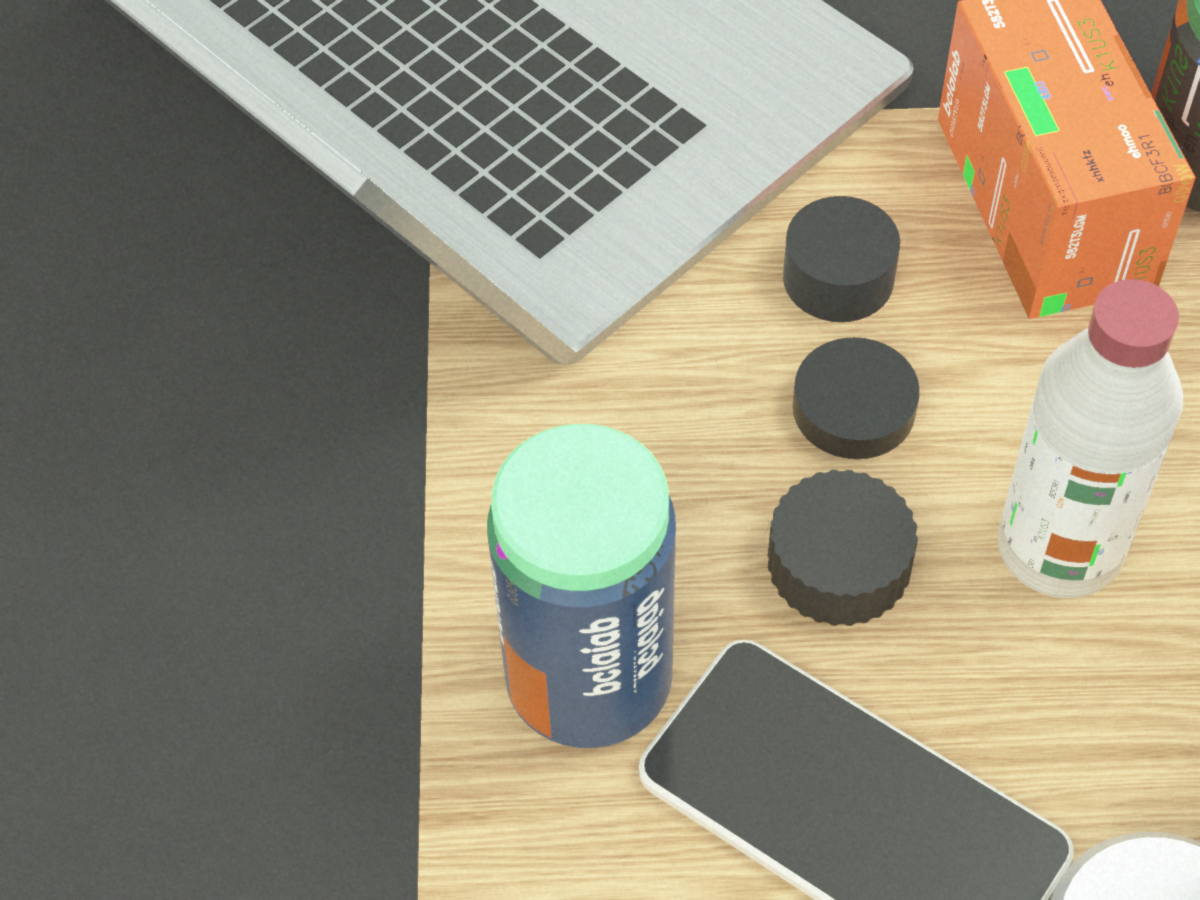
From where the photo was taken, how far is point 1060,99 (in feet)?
3.017

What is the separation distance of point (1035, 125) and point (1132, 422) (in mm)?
188

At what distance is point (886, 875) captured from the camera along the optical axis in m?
0.805

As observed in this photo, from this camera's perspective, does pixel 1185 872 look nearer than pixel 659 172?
Yes

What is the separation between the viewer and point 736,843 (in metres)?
0.815

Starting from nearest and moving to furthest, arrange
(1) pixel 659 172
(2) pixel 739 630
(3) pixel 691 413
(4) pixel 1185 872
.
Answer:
(4) pixel 1185 872 → (2) pixel 739 630 → (3) pixel 691 413 → (1) pixel 659 172

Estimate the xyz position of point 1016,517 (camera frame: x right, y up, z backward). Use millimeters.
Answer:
(169, -27, -857)

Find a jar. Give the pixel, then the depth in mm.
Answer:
(584, 583), 732 mm

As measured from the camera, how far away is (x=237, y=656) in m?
0.870

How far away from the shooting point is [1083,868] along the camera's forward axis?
77.6 centimetres

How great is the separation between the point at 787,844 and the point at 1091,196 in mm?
302

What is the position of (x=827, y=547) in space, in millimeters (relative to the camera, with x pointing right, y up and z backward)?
(93, -40, -863)

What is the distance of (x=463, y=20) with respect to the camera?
3.428ft

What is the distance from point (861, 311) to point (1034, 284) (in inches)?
3.04

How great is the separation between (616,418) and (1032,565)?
7.55 inches

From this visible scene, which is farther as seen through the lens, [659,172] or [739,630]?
[659,172]

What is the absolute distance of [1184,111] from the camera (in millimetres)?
944

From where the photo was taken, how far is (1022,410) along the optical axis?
0.929 m

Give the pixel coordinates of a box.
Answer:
(1061, 149)
